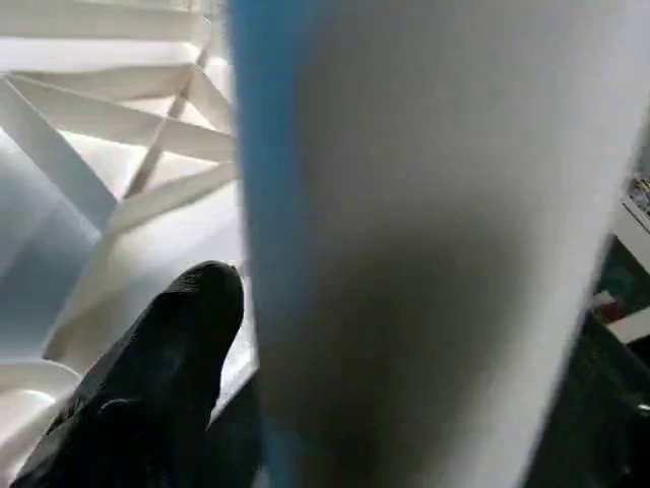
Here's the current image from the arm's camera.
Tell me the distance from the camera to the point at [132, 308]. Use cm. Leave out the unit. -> 22.0
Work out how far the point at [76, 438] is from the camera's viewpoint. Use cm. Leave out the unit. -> 5.2
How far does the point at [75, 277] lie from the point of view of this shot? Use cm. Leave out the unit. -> 21.7
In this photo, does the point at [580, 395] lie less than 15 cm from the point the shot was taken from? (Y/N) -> Y
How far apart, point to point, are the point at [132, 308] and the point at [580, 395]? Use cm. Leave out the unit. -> 21.6
